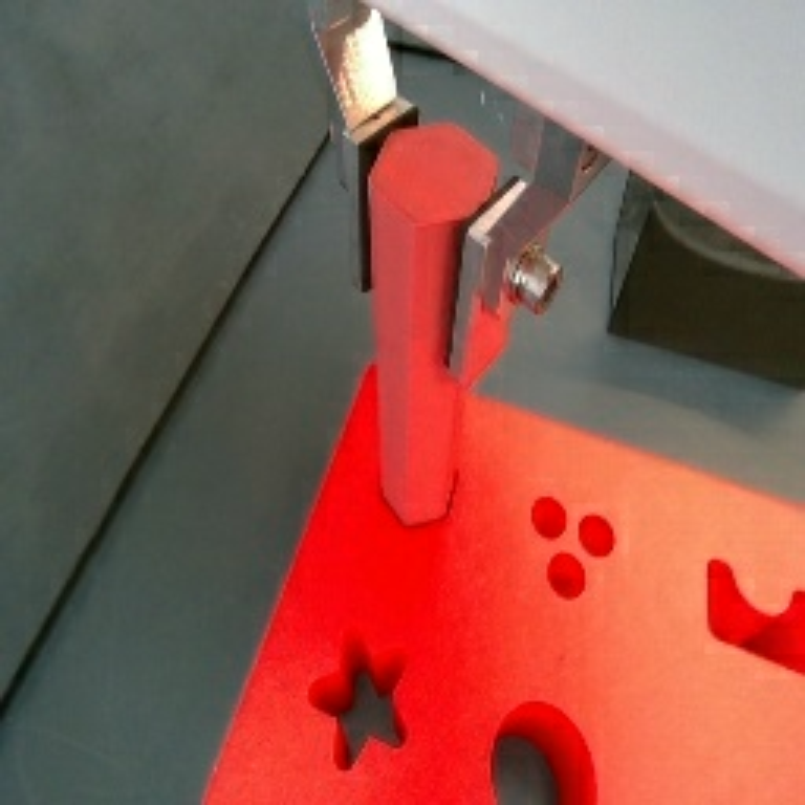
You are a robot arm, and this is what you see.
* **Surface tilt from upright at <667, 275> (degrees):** 1
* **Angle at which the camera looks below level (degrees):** 53
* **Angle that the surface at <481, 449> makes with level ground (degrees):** 0
